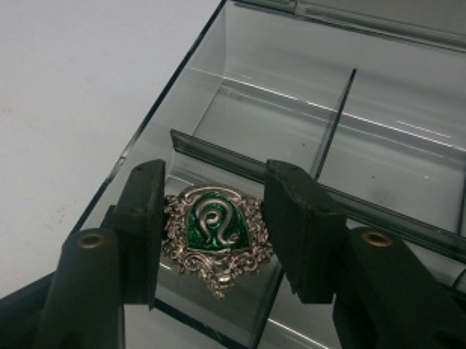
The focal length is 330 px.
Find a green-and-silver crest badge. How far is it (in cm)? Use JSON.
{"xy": [216, 245], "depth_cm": 8.9}
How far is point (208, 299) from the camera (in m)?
0.13
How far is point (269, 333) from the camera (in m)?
0.12
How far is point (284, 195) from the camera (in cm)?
8.3
